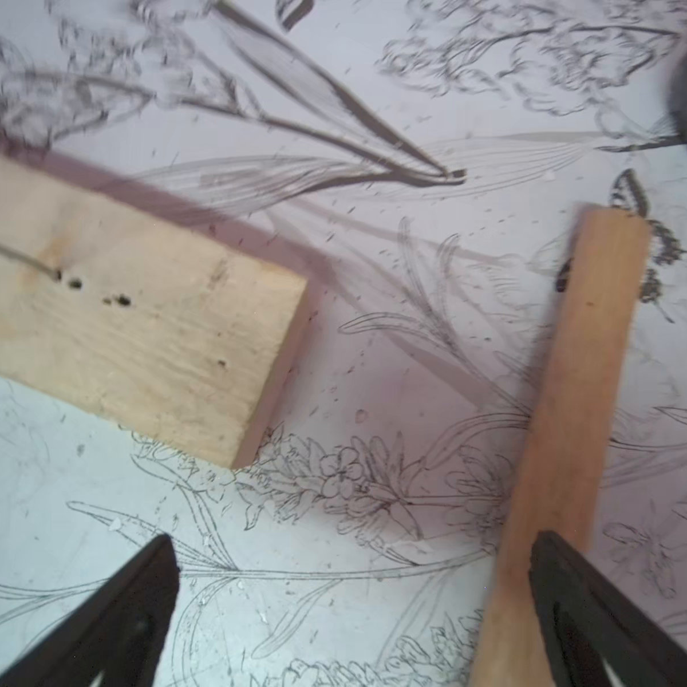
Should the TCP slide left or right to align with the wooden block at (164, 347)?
left
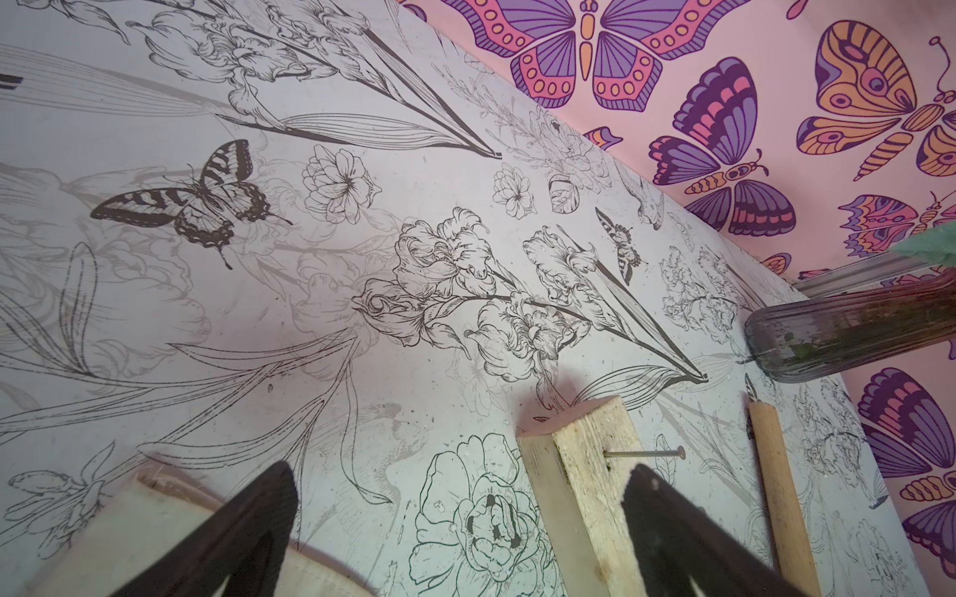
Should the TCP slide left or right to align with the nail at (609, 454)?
right
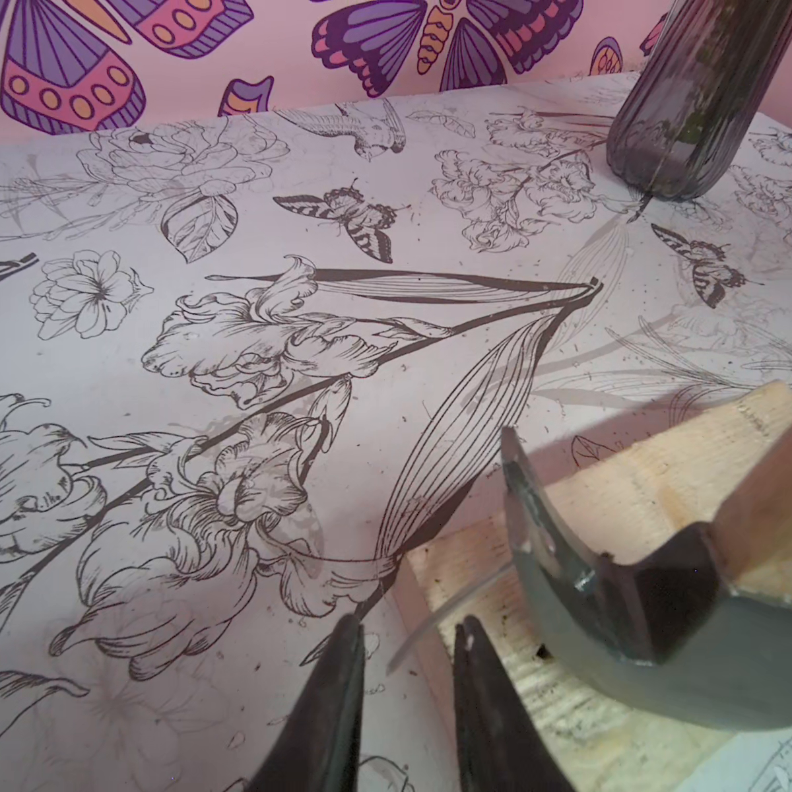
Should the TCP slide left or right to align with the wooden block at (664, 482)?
right
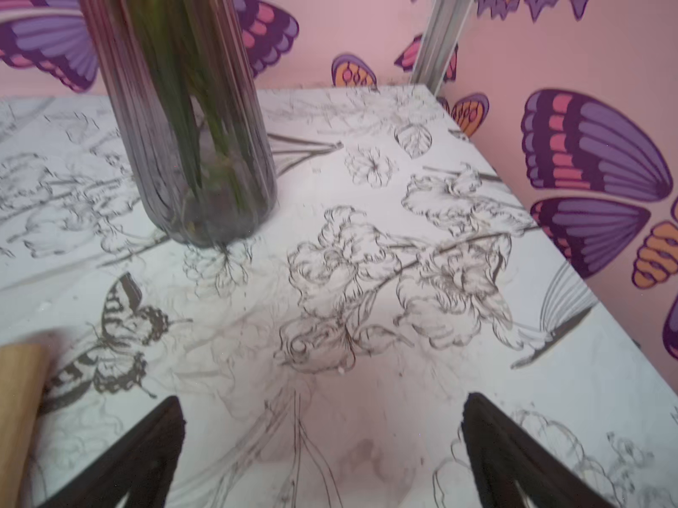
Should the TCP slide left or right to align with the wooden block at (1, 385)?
left
